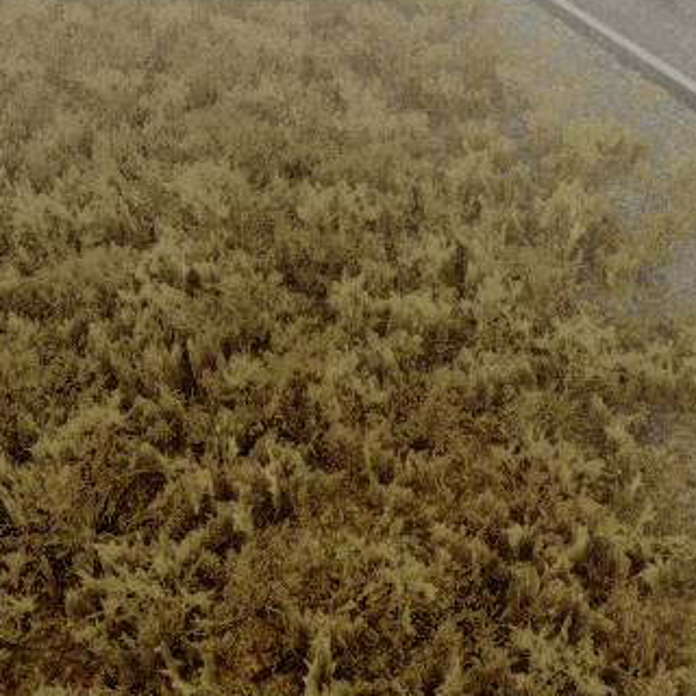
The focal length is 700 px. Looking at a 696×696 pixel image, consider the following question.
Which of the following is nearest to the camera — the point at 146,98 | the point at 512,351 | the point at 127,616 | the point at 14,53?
the point at 127,616

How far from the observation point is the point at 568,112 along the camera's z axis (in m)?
7.92

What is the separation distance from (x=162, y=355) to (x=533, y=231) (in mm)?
3345

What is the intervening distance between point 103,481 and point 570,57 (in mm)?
8210

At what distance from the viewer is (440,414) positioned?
14.5 feet

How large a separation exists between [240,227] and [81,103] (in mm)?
3152

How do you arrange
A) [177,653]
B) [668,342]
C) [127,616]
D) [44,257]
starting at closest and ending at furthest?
[127,616]
[177,653]
[668,342]
[44,257]

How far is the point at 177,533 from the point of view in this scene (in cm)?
416

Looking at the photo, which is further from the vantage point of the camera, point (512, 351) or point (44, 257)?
point (44, 257)

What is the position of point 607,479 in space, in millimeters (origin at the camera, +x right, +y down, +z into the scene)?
(1659, 829, 4344)

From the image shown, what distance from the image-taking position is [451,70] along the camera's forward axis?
8749mm

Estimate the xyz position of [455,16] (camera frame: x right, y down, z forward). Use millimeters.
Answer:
(1653, -5028, 10222)

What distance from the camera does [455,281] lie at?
581 cm

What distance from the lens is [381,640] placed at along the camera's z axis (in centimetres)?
370

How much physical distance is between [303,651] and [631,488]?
2073mm

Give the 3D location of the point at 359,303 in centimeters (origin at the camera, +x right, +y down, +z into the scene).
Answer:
(11, -36, 554)

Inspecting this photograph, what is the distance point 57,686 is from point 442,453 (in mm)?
2445

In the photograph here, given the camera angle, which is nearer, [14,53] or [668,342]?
[668,342]

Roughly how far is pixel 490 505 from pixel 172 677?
6.25 feet

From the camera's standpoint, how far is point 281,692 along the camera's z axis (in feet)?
11.6

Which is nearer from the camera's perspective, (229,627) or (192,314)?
(229,627)

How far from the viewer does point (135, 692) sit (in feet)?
11.6

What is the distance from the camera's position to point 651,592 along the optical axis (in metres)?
3.85
